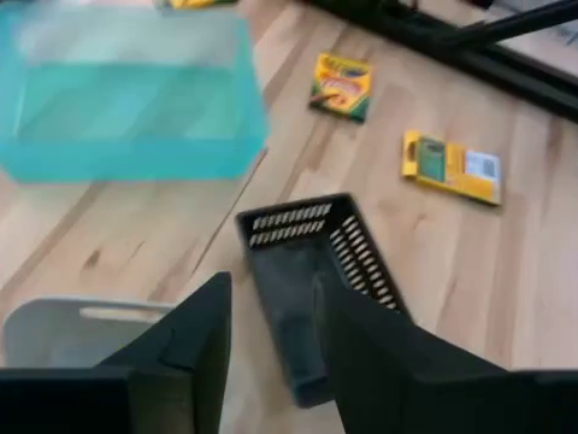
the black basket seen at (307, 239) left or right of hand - right
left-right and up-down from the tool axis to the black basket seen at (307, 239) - right by 5.8 centimetres, down by 9.1 centimetres
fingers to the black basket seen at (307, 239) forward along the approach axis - 25.5 centimetres
